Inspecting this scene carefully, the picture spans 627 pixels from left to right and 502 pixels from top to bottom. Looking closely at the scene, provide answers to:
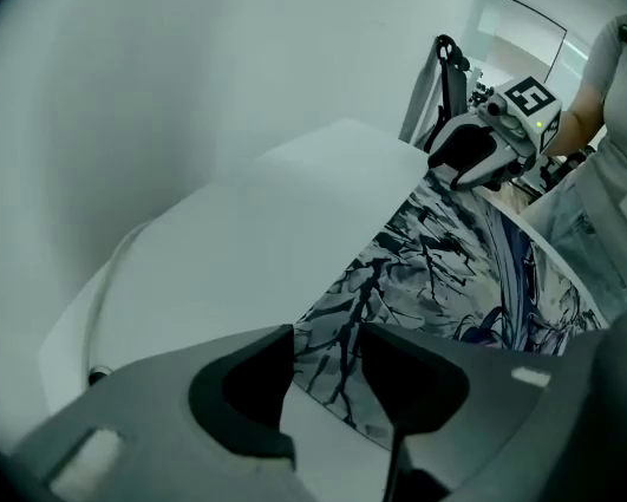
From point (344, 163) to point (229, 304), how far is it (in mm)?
200

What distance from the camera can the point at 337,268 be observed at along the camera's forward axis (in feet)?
0.438

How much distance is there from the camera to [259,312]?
11.6 centimetres

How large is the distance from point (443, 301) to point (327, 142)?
251 millimetres

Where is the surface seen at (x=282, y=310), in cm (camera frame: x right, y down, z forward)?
(-2.1, 4.0, 11.8)

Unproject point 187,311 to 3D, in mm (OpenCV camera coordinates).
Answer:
(-93, 45, 114)

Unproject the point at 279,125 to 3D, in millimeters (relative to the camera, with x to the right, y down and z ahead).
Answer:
(-60, -209, 257)

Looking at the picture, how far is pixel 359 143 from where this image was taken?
0.797 ft

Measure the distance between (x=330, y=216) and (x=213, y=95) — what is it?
208mm

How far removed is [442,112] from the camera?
748 millimetres

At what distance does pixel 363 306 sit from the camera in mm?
118

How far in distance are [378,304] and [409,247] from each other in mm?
61

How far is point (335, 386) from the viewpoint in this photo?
93 millimetres

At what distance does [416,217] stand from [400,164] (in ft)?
0.342

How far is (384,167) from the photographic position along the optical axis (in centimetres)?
20.9

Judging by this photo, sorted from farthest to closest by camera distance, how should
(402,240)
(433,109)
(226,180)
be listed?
(433,109) > (226,180) > (402,240)

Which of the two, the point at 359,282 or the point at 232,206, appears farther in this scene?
the point at 232,206

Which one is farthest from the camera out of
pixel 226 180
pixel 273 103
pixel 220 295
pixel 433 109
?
pixel 433 109

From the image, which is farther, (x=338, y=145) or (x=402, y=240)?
(x=338, y=145)

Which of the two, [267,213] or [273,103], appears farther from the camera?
[273,103]

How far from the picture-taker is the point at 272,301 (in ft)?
0.395

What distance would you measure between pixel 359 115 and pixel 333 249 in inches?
19.90

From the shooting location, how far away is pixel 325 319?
115 millimetres
